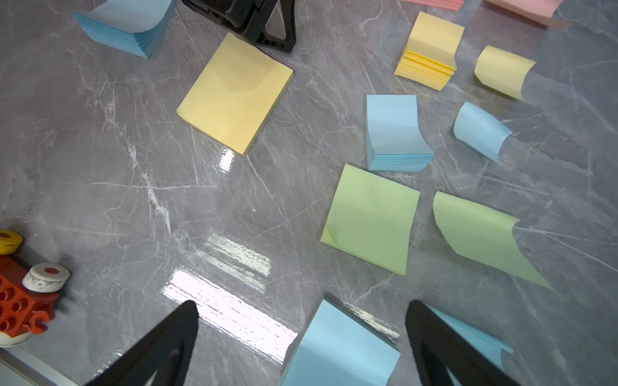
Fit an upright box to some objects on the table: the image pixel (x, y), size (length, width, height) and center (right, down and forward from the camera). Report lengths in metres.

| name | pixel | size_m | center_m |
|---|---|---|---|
| green sticky note | [370, 218] | [0.078, 0.075, 0.022] | [0.059, 0.021, 0.208] |
| blue sticky note | [395, 142] | [0.077, 0.055, 0.032] | [0.084, -0.059, 0.215] |
| yellow sticky note pad | [427, 58] | [0.080, 0.052, 0.028] | [0.132, -0.146, 0.231] |

